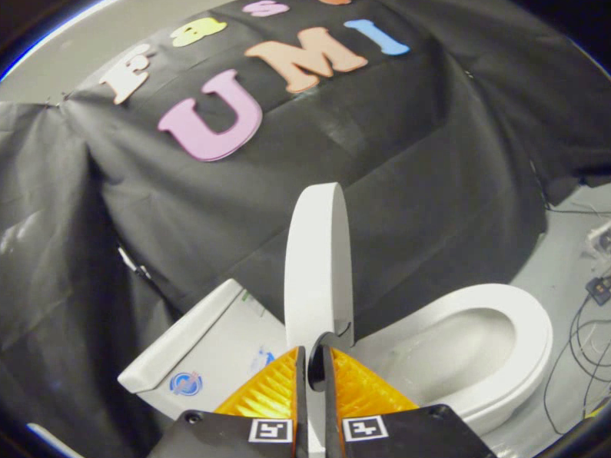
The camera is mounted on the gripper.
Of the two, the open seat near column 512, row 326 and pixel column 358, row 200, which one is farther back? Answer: pixel column 358, row 200
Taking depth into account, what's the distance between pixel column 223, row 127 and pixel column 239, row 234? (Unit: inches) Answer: approximately 15 in
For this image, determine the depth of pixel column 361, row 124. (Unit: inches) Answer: approximately 27 in
